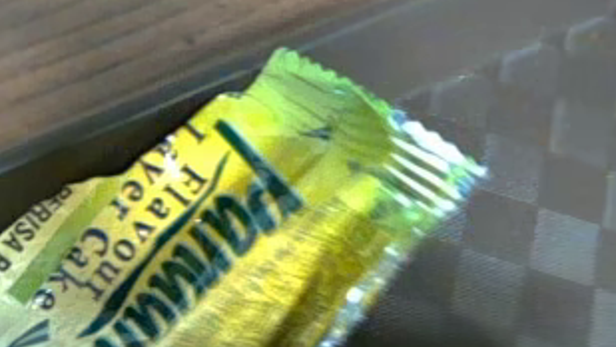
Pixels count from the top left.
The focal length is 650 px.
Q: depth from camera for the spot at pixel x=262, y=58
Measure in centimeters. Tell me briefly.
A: Approximately 12.9 centimetres.
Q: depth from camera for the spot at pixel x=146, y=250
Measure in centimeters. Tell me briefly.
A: Approximately 9.7 centimetres.
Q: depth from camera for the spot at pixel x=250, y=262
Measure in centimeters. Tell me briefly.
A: Approximately 9.7 centimetres.
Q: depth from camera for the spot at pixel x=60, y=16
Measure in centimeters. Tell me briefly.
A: Approximately 13.6 centimetres.
